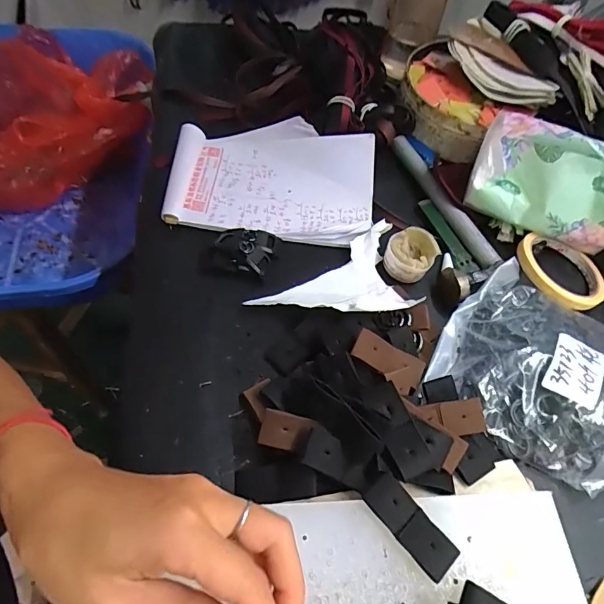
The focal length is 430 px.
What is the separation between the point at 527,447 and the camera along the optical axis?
34.0cm

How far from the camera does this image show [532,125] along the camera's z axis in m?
0.425

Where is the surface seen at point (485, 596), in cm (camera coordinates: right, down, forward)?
(10.7, 17.2, 24.9)

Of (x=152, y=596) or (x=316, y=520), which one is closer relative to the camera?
(x=152, y=596)

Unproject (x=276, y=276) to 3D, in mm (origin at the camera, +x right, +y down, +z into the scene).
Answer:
(-24, -25, 414)

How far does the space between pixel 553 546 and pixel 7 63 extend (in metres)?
1.037

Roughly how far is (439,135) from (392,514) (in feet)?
1.397

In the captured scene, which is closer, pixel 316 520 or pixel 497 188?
pixel 316 520

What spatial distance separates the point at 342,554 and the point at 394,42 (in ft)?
2.044

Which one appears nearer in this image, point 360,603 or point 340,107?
point 360,603

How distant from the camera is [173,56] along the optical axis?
0.678 meters

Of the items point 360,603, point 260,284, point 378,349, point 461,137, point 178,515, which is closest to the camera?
point 178,515

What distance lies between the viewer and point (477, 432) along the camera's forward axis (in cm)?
31.8

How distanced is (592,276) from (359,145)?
0.280 meters

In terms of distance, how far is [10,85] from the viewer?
31.14 inches

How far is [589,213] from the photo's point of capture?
41.8 centimetres

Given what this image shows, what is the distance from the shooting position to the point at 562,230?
0.431 metres

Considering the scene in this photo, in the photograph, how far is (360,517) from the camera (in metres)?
0.274

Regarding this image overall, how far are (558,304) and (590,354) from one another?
5.6cm

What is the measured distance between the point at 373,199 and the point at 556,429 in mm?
275

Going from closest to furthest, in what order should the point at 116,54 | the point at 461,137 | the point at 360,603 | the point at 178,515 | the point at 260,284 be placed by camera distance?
the point at 178,515
the point at 360,603
the point at 260,284
the point at 461,137
the point at 116,54

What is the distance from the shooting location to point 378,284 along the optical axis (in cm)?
42.6

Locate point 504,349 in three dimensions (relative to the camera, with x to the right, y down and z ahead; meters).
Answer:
(0.171, 0.040, 0.361)
